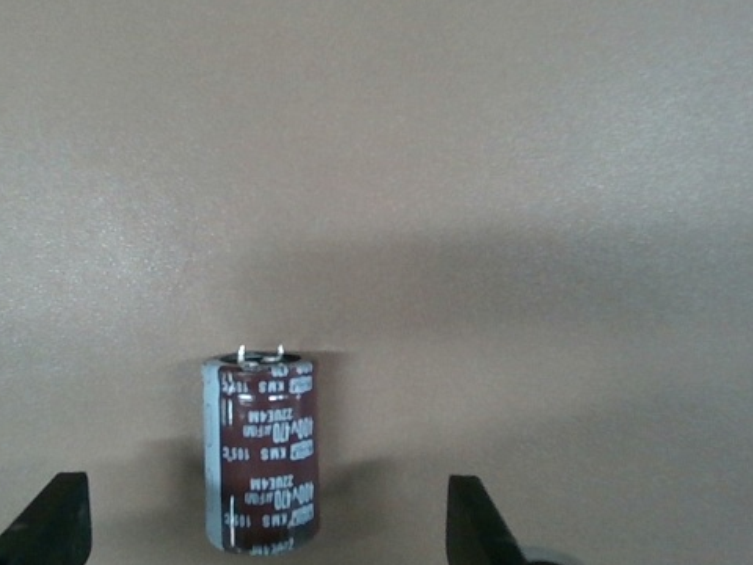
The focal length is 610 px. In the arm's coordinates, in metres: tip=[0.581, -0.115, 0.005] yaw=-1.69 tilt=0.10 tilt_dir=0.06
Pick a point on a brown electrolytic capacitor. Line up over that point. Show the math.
Brown electrolytic capacitor: at (265, 451)
Going straight down, the gripper lands at: (268, 508)
Error right in the image ≈ 0.002 m
Error up in the image ≈ 0.020 m
Image right, in the arm's axes = (cos(yaw), sin(yaw)) = (cos(-1.69), sin(-1.69)) = (-0.119, -0.993)
Image up, in the arm's axes = (-sin(yaw), cos(yaw)) = (0.993, -0.119)
Move = error right * image right + error up * image up = 0.002 * (-0.119, -0.993) + 0.020 * (0.993, -0.119) = (0.020, -0.004) m
New position = tip + move = (0.581, -0.115) + (0.020, -0.004) = (0.601, -0.119) m
Distance to move = sqrt(0.020^2 + (-0.004)^2) = 0.02040 m
Lined up before moving (within 0.02 m)? 0.02040 >= 0.02, so no
